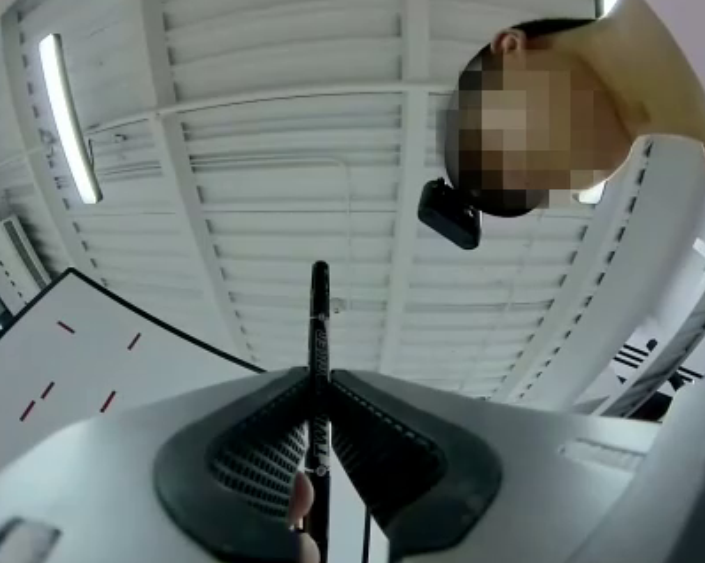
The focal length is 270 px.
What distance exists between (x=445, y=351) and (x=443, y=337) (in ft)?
0.793

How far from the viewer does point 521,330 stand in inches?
101.10

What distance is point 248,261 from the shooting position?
2082 mm

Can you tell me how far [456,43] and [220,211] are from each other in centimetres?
190.7

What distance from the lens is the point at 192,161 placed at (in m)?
1.540

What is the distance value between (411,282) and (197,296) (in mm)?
2027

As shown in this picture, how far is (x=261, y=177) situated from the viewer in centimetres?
163.0

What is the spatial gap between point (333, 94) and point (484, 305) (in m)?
2.093

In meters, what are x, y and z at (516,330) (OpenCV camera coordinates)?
(1.655, 0.521, 2.563)

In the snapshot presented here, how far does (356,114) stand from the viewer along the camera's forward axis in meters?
1.376

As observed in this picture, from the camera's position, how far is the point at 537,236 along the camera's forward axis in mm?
1887

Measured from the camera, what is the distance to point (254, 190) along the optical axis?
168.7 cm

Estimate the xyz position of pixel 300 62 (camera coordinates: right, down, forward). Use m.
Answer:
(-0.264, -1.223, 1.177)

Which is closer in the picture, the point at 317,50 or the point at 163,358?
the point at 163,358

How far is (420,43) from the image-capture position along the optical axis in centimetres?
103.9

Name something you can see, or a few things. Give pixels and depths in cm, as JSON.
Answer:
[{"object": "slim black whiteboard marker", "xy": [319, 335], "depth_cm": 12.6}]

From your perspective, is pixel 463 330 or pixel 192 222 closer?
pixel 192 222

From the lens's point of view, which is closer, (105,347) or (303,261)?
(105,347)
